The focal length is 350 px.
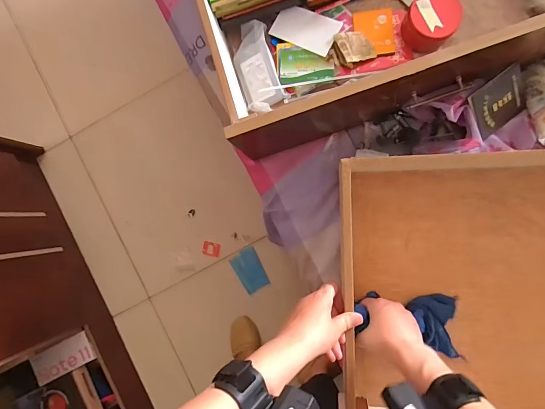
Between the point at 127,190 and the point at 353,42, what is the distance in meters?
0.895

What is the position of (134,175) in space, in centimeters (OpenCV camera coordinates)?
(-46.1, -9.7, 117.0)

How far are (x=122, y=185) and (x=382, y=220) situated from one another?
0.915m

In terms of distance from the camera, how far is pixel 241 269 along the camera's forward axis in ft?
3.630

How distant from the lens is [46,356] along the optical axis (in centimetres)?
97.5

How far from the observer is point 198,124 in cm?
115.9

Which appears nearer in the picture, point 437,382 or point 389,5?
point 437,382

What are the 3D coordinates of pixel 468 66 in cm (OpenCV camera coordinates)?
(27.9, -19.6, 49.8)

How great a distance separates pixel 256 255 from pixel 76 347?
56.7cm

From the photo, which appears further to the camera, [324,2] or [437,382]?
[324,2]

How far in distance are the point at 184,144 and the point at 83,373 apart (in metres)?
0.744

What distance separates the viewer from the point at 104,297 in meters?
1.134

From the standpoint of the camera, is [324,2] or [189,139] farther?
[189,139]

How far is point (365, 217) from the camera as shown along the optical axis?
57.1 centimetres

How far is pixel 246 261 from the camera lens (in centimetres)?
110.7

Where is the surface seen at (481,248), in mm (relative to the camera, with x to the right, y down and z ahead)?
(326, 69, 545)

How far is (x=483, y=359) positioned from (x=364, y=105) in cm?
45.0

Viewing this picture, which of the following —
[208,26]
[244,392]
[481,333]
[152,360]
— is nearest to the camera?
[244,392]

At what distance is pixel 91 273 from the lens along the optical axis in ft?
3.737

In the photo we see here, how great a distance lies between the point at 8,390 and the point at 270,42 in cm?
127.0

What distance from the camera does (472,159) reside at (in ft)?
1.451

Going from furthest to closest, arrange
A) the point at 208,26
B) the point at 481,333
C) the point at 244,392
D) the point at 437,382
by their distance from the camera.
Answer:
the point at 481,333 > the point at 208,26 > the point at 437,382 > the point at 244,392

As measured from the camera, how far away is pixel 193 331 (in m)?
1.128
